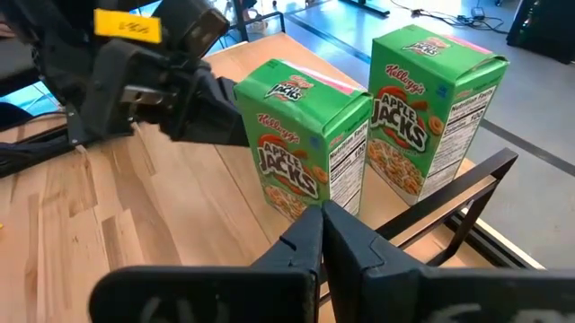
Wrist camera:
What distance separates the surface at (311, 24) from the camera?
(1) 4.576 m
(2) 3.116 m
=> 2
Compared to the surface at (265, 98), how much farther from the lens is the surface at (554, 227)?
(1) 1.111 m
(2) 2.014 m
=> 1
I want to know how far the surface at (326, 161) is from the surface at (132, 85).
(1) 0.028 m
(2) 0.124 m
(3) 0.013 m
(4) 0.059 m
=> 2
